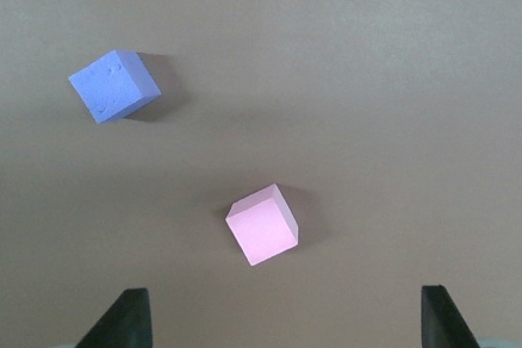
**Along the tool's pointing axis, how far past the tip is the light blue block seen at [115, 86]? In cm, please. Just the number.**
33.8

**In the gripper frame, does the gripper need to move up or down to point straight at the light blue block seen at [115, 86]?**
up

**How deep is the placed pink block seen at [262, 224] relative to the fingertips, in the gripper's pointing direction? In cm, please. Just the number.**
33.9

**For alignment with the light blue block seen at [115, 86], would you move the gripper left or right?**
left

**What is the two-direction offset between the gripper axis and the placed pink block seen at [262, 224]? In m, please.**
left by 0.047; down by 0.090

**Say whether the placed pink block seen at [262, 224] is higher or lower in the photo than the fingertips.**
higher

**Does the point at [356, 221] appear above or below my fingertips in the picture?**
above

